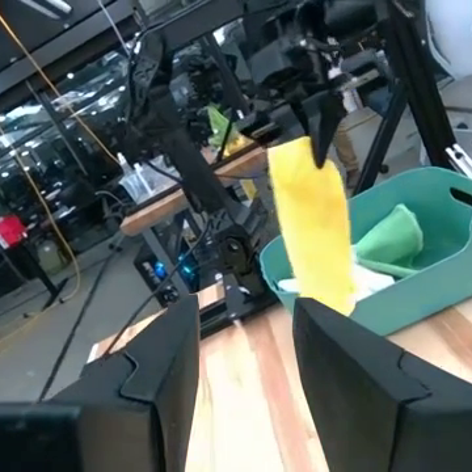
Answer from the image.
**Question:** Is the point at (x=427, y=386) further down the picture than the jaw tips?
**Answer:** yes

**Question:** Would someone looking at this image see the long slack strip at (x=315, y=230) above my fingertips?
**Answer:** yes

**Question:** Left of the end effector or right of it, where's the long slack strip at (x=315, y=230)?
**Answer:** right

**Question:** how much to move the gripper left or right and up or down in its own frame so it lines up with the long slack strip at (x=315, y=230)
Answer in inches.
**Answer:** right: 4.2, then down: 3.9

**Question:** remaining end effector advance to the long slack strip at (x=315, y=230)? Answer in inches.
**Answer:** 14.4

